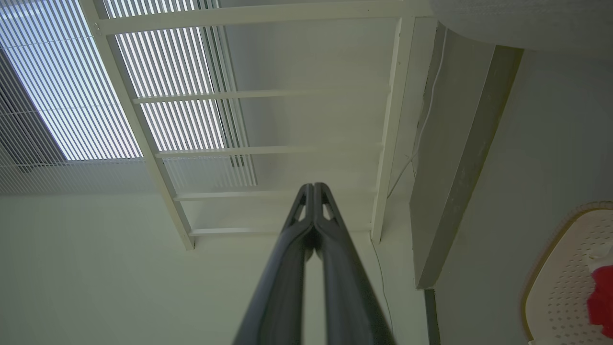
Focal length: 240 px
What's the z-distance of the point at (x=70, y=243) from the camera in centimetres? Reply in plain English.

The camera sees the point at (x=70, y=243) at a depth of 111.1 cm.

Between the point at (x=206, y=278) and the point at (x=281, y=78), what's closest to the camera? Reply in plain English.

Of the point at (x=206, y=278) and the point at (x=281, y=78), the camera is closer to the point at (x=281, y=78).

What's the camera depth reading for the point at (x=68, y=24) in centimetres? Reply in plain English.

The range from the camera to the point at (x=68, y=24) is 80.8 cm.

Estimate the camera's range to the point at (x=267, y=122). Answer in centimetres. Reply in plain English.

From the lens, the point at (x=267, y=122) is about 99.6 cm away.

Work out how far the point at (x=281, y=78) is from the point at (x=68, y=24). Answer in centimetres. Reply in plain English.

The segment joining the point at (x=281, y=78) and the point at (x=68, y=24) has a length of 83.0 cm.

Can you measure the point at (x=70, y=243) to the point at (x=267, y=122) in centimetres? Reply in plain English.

As the crow flies, the point at (x=70, y=243) to the point at (x=267, y=122) is 118.3 cm.

